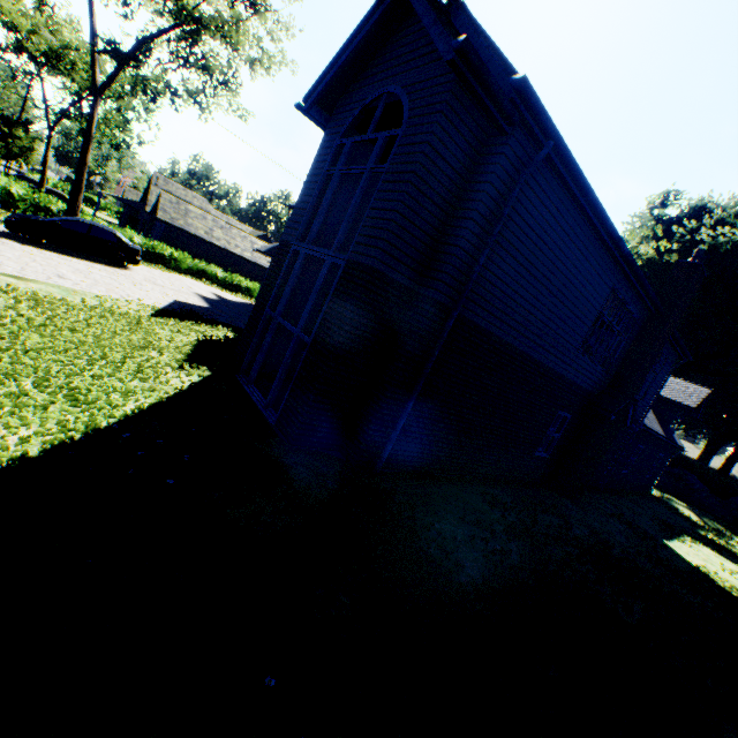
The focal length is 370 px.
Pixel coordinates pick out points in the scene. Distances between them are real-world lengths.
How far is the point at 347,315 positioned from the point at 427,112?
364cm

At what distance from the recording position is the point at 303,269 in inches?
386

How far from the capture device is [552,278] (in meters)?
8.51

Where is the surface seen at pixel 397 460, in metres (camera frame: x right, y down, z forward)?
(0.60, 1.95, 7.84)

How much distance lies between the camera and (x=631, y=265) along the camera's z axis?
378 inches

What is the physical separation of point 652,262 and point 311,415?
4750 centimetres

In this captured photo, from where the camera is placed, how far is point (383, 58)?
7738 mm

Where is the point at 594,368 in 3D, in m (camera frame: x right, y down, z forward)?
(7.14, -0.02, 11.69)

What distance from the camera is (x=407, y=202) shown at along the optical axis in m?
6.21

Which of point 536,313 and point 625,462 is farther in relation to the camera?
point 625,462

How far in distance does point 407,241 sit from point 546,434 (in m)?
8.16

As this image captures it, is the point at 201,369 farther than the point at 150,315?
No

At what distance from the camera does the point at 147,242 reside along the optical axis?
28.0 m

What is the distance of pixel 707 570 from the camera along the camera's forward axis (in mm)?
11828

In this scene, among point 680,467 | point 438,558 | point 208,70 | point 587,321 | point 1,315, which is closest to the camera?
point 438,558

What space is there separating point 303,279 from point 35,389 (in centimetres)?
603

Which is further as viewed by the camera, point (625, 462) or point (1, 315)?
point (625, 462)

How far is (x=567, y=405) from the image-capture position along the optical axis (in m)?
11.6

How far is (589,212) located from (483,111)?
371 cm

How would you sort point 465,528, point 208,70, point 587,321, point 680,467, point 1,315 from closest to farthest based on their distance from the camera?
point 465,528, point 1,315, point 587,321, point 208,70, point 680,467

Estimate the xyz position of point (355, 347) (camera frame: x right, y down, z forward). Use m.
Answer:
(-0.24, -0.39, 6.77)

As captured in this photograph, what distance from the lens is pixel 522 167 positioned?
6652 mm

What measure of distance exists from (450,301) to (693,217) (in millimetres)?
50319
